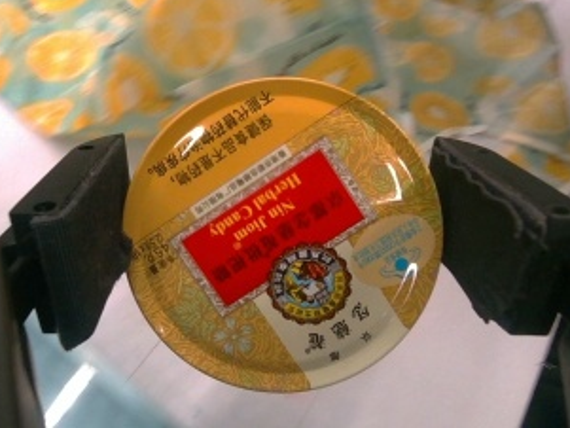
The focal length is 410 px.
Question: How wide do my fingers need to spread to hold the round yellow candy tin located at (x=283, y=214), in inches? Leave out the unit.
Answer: 2.9

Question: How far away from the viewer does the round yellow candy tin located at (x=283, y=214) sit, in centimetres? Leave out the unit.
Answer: 9.7

